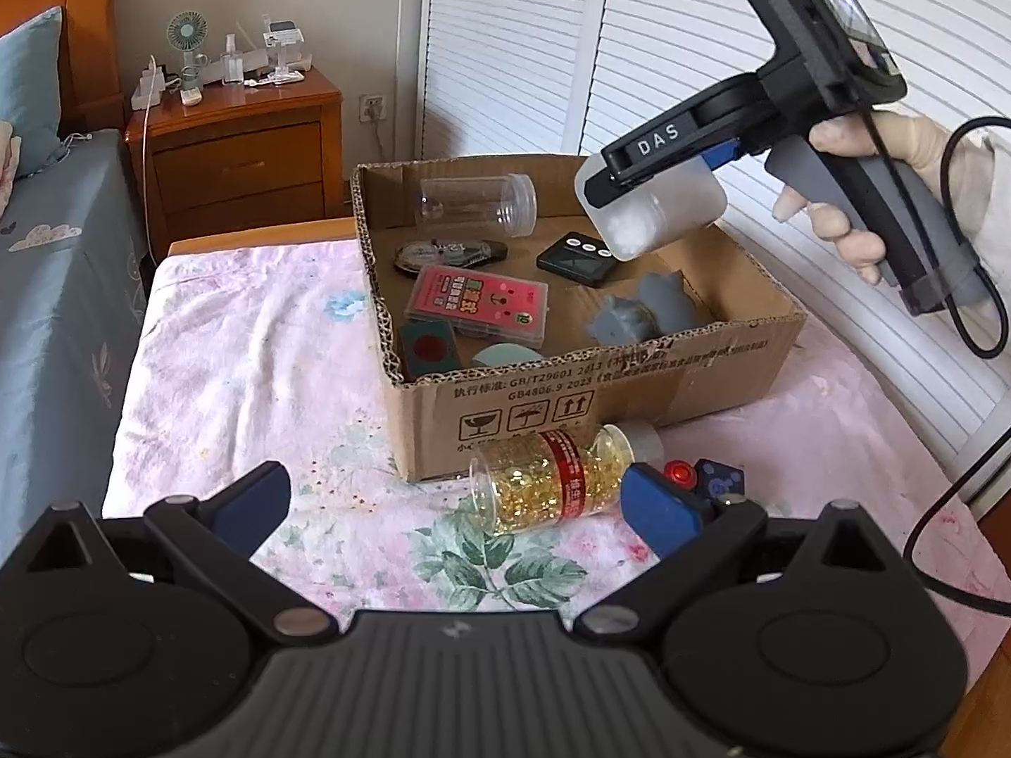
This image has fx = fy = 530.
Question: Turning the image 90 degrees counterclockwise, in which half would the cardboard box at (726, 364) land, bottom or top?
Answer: top

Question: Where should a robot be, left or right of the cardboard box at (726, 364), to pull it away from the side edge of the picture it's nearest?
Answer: left

